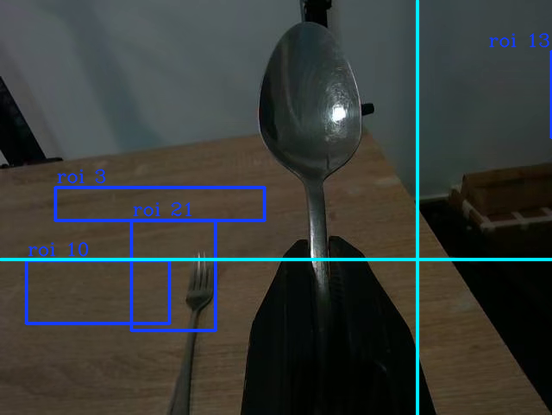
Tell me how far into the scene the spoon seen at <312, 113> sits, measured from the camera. ~4.8 in.
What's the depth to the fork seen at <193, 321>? ~10.4 in.
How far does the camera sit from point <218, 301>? ~11.0 in.
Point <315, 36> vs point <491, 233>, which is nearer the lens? Point <315, 36>.
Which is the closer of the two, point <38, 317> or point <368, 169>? Point <38, 317>.
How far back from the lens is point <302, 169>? ~4.8 in.
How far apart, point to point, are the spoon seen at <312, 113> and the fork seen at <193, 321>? ~8.0 in.
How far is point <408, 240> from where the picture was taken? ~12.0 in.
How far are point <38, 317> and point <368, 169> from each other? ~14.4 in.
